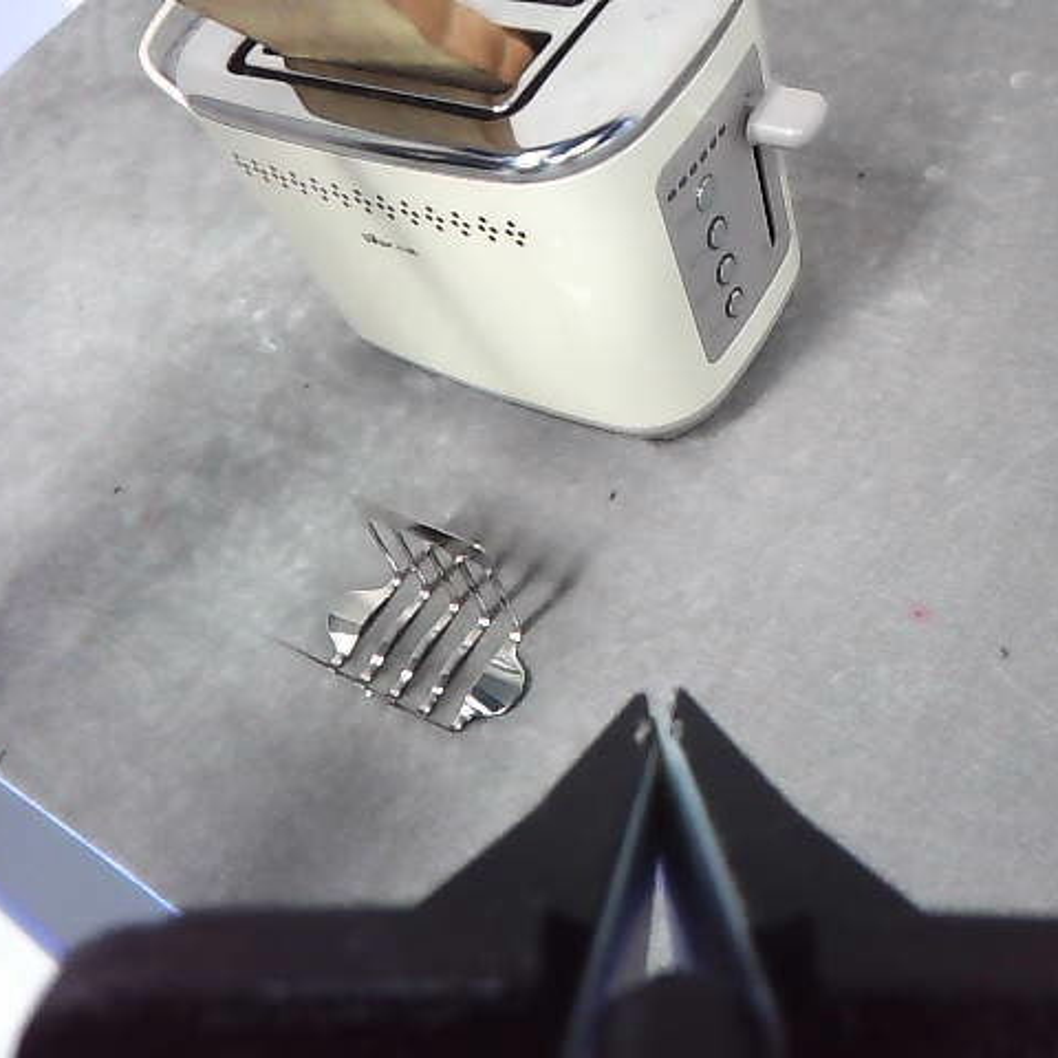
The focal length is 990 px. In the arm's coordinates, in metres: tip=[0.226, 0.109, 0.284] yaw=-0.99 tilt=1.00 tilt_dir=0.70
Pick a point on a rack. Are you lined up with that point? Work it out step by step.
Rack: pixel (426, 629)
Spot straight below the gripper: below the picture
Error right in the picture ≈ -0.164 m
Error up in the picture ≈ 0.187 m
Picture right, in the arm's axes = (cos(yaw), sin(yaw)) = (cos(-0.99), sin(-0.99)) = (0.549, -0.836)
Picture up, in the arm's axes = (-sin(yaw), cos(yaw)) = (0.836, 0.549)
Move = error right · picture right + error up · picture up = -0.164 · (0.549, -0.836) + 0.187 · (0.836, 0.549) = (0.066, 0.240) m
New position = tip + move = (0.226, 0.109) + (0.066, 0.240) = (0.292, 0.349) m
Length of the move = √(0.066² + 0.240²) = 0.249 m
Lined up (within 0.02 m)? 0.249 ≥ 0.02, so no
